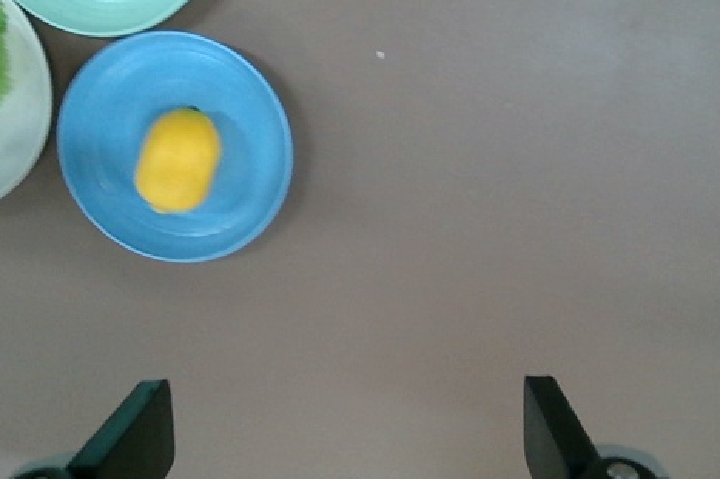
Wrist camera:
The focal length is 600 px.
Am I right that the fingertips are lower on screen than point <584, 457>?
No.

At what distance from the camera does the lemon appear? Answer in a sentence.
In camera coordinates, the lemon has a depth of 0.461 metres.

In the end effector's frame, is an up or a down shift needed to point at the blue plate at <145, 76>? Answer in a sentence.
For pointing at the blue plate at <145, 76>, the required vertical shift in the gripper's frame is up.

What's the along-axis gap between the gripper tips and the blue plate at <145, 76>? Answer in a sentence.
The along-axis distance from the fingertips to the blue plate at <145, 76> works out to 0.351 metres.

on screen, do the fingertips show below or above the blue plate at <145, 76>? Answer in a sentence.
In the photo, the fingertips are below the blue plate at <145, 76>.

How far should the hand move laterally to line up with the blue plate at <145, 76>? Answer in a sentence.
I need to move sideways to line up with the blue plate at <145, 76>, and the move is 0.189 metres to the left.

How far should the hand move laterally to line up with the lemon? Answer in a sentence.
Laterally, the lemon lies away from the gripper tips by 0.144 metres to the left.

